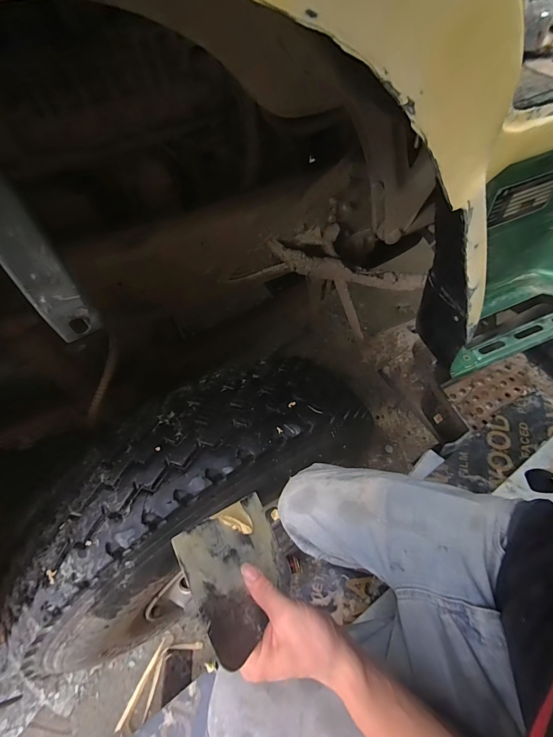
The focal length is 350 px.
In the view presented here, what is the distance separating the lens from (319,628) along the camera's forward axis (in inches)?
12.41

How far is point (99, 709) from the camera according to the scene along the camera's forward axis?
1171 millimetres

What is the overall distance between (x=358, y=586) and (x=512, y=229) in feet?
2.73

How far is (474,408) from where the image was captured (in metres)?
1.06

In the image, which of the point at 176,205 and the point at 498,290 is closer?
the point at 498,290

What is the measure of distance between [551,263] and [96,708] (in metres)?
1.91

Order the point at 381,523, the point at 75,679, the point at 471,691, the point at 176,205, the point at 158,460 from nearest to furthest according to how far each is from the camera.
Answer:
the point at 471,691 < the point at 381,523 < the point at 158,460 < the point at 176,205 < the point at 75,679

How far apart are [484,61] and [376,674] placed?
19.94 inches

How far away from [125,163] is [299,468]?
2.901 feet

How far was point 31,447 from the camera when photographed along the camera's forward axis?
1325 millimetres

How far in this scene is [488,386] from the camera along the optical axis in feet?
3.60

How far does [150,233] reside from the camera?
2.992ft

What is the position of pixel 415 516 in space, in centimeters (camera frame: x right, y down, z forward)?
(20.9, 22.2, 51.9)

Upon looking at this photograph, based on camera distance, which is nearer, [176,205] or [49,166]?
[49,166]

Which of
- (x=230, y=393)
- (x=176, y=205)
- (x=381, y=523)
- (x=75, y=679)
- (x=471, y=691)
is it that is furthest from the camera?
(x=75, y=679)

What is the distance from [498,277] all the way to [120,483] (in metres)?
0.96

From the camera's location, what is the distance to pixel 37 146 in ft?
2.63

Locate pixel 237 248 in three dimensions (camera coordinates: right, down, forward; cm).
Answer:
(-11.2, -35.0, 100.9)

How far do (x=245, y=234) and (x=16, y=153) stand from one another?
0.55 m

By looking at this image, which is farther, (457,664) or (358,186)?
(358,186)

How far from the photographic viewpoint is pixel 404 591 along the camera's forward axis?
1.531 ft

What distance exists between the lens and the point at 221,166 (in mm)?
977

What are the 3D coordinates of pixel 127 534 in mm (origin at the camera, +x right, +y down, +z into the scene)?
(-243, 272, 566)
